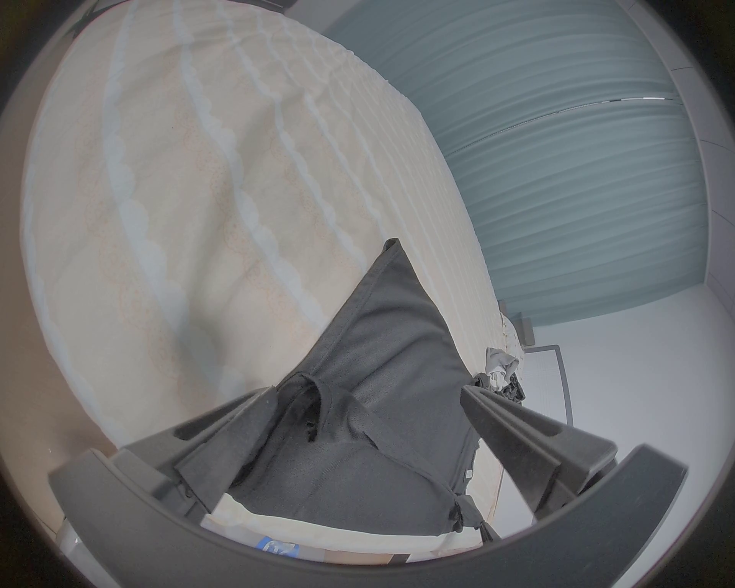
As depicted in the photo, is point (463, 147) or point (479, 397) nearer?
point (479, 397)

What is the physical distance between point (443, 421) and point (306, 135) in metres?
0.440

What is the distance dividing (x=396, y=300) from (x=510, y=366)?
69.6cm

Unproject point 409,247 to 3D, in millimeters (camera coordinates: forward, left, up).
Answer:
(309, -70, 75)

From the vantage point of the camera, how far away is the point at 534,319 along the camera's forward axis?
1.599 metres

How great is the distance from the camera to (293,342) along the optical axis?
0.133 metres

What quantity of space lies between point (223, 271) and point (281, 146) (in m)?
0.134

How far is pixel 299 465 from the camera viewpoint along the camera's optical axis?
0.333 feet

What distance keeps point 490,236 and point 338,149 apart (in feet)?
5.308

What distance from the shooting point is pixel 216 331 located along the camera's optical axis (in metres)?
0.095

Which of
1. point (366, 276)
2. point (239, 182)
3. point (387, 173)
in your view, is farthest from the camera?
point (387, 173)

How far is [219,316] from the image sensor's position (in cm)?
9.8

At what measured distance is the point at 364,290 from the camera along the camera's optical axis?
0.196 m

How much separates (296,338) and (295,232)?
3.27 inches

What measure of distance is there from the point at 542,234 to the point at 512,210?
31.7 centimetres

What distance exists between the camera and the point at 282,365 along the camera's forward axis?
4.84 inches

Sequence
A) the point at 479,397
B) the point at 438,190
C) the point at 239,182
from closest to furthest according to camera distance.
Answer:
the point at 479,397, the point at 239,182, the point at 438,190

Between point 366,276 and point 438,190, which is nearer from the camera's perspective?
point 366,276

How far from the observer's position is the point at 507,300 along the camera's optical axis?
1.650 m

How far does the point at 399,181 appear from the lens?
343 mm

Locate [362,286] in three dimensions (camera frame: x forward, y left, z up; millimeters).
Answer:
(198, 3, 9)

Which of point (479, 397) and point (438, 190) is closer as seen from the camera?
point (479, 397)

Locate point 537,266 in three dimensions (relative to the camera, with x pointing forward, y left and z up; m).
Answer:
(1.334, -1.439, 0.238)
